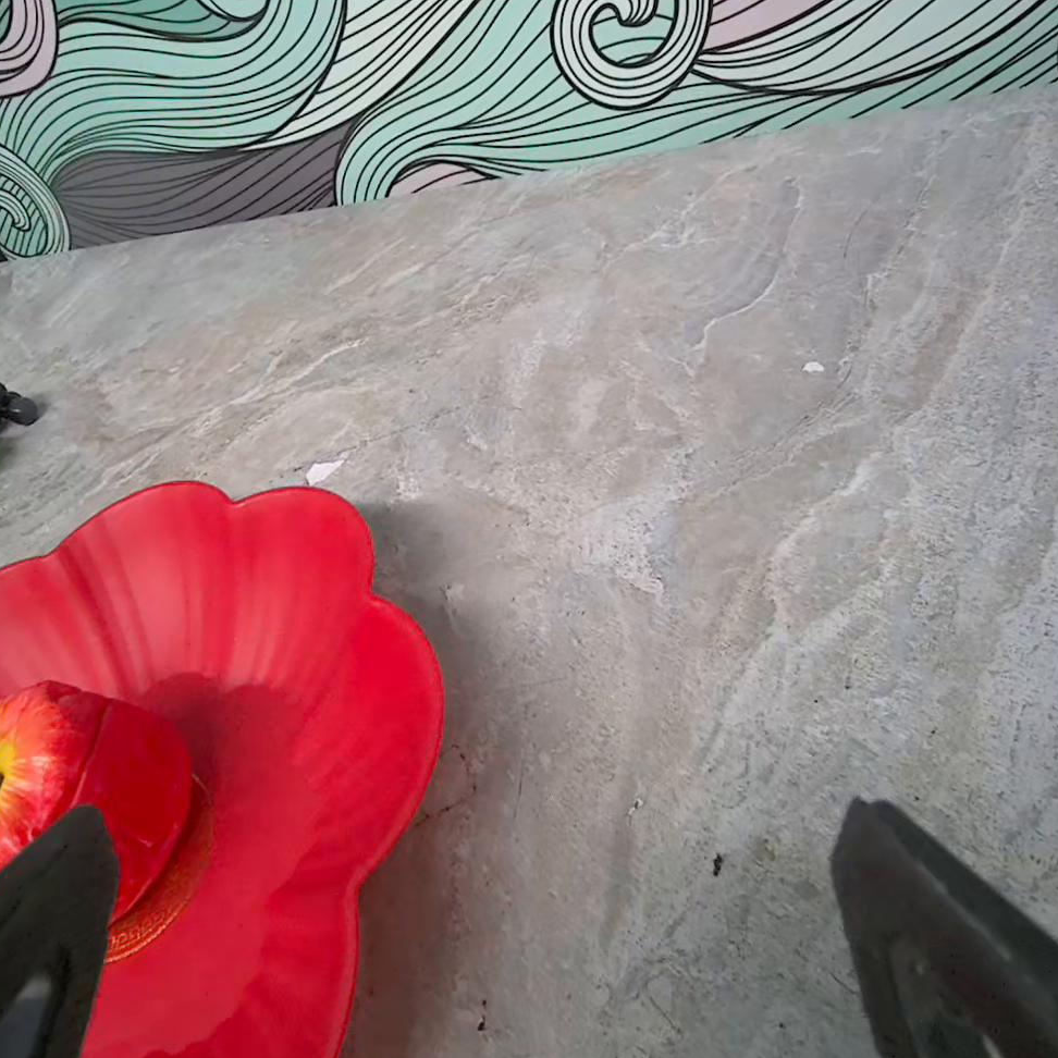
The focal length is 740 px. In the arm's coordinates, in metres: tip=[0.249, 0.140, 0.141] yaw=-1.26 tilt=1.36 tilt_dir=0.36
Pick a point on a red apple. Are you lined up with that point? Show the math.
Red apple: at (54, 749)
Where the gripper would land if lowered straight down: below the image
Offset right in the image ~ -0.145 m
Offset up in the image ~ 0.072 m
Image right, in the arm's axes = (cos(yaw), sin(yaw)) = (cos(-1.26), sin(-1.26)) = (0.306, -0.952)
Image up, in the arm's axes = (-sin(yaw), cos(yaw)) = (0.952, 0.306)
Move = offset right * image right + offset up * image up = -0.145 * (0.306, -0.952) + 0.072 * (0.952, 0.306) = (0.024, 0.160) m
New position = tip + move = (0.249, 0.140) + (0.024, 0.160) = (0.273, 0.300) m
Length of the move = sqrt(0.024**2 + 0.160**2) = 0.162 m
Lined up (within 0.02 m)? 0.162 >= 0.02, so no
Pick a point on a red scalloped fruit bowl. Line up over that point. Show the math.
Red scalloped fruit bowl: at (207, 609)
Where the gripper would land if lowered straight down: below the image
Offset right in the image ~ -0.144 m
Offset up in the image ~ 0.154 m
Image right, in the arm's axes = (cos(yaw), sin(yaw)) = (cos(-1.26), sin(-1.26)) = (0.306, -0.952)
Image up, in the arm's axes = (-sin(yaw), cos(yaw)) = (0.952, 0.306)
Move = offset right * image right + offset up * image up = -0.144 * (0.306, -0.952) + 0.154 * (0.952, 0.306) = (0.103, 0.184) m
New position = tip + move = (0.249, 0.140) + (0.103, 0.184) = (0.352, 0.324) m
Length of the move = sqrt(0.103**2 + 0.184**2) = 0.211 m
Lined up to begin with (within 0.02 m)? 0.211 >= 0.02, so no
